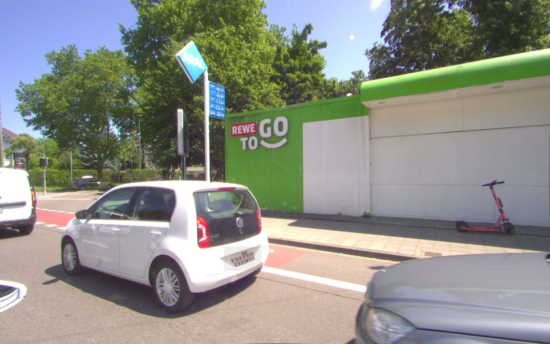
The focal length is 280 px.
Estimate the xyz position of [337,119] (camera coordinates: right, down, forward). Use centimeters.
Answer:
(204, -182, 928)

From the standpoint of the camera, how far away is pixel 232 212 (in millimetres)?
3733

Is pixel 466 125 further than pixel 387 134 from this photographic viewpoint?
No

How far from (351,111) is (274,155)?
3.17 metres

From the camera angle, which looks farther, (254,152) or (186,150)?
(186,150)

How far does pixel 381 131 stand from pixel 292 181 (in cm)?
341

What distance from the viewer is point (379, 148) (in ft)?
29.0

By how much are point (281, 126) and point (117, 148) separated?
42.0 m

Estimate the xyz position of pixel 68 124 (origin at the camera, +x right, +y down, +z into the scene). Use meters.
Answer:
(-26.06, -6.38, 35.38)

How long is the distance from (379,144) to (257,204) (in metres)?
5.94

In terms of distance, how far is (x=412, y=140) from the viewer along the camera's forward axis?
8.35 metres

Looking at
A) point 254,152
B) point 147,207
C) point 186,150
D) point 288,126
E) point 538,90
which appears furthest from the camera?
point 186,150

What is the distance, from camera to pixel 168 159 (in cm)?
2324

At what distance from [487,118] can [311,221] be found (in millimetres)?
5432

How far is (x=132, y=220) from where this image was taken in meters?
3.66

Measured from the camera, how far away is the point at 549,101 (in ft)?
22.1

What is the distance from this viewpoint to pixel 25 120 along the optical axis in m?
38.8

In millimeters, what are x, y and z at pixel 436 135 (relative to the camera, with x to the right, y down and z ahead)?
(4600, -1132, 8005)

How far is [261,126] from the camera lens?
1071 centimetres

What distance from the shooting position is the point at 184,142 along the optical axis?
18392 millimetres

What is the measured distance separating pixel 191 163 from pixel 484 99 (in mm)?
24913

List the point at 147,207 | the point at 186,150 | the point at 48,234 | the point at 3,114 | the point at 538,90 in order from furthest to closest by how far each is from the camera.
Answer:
the point at 3,114
the point at 186,150
the point at 48,234
the point at 538,90
the point at 147,207

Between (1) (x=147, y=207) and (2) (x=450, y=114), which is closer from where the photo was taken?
(1) (x=147, y=207)
